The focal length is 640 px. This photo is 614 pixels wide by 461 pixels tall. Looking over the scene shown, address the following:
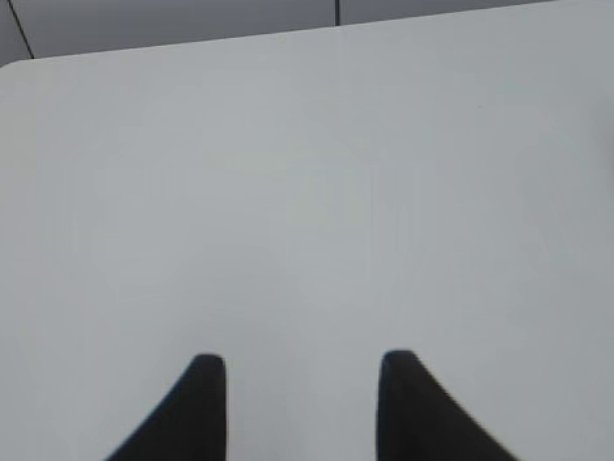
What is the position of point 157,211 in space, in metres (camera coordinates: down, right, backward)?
(-0.016, -0.123, -0.525)

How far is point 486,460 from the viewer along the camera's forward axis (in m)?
0.085

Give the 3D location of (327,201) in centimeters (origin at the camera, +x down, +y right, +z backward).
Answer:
(-2.4, 1.7, -52.3)

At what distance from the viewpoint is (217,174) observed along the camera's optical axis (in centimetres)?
55.2

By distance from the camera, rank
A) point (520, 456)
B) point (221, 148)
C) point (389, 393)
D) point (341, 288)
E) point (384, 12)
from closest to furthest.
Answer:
1. point (389, 393)
2. point (520, 456)
3. point (341, 288)
4. point (221, 148)
5. point (384, 12)

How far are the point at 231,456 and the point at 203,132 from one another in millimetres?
316

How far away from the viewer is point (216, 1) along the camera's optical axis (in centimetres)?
76.5

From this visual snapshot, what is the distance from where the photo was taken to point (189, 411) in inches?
3.72

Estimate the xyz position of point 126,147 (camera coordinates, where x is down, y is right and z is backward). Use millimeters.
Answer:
(-77, -167, -587)

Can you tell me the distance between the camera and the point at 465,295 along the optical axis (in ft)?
1.472

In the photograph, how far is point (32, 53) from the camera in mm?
788

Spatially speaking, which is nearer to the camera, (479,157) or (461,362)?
(461,362)

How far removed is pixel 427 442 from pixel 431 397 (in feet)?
0.042

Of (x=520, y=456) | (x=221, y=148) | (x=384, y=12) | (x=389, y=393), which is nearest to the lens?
(x=389, y=393)

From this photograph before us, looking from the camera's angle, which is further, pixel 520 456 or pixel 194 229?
pixel 194 229

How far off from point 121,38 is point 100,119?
0.699ft

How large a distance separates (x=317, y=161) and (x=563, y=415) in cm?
27.7

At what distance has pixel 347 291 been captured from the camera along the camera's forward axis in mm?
456

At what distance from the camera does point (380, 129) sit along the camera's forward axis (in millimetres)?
584

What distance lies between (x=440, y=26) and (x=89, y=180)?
1.341ft

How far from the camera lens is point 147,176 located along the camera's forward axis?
1.829 feet

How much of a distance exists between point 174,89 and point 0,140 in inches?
6.80

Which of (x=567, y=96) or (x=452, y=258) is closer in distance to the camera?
(x=452, y=258)
